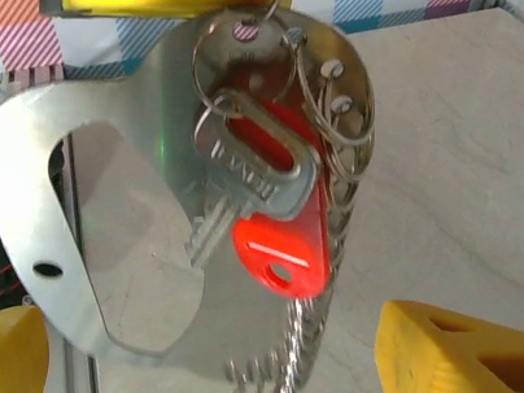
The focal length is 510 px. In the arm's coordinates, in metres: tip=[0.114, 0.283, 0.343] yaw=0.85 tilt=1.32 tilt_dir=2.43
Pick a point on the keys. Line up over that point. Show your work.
Keys: at (248, 162)
Spot straight below the gripper: below the image
Gap right in the image: about 0.007 m
Gap up in the image: about 0.018 m
Image right, in the arm's axes = (cos(yaw), sin(yaw)) = (cos(0.85), sin(0.85)) = (0.660, 0.751)
Image up, in the arm's axes = (-sin(yaw), cos(yaw)) = (-0.751, 0.660)
Move = gap right * image right + gap up * image up = 0.007 * (0.660, 0.751) + 0.018 * (-0.751, 0.660) = (-0.009, 0.017) m
New position = tip + move = (0.114, 0.283) + (-0.009, 0.017) = (0.105, 0.300) m
Distance to move = sqrt((-0.009)^2 + 0.017^2) = 0.019 m
Lined up to begin with (within 0.02 m)? 0.019 < 0.02, so yes
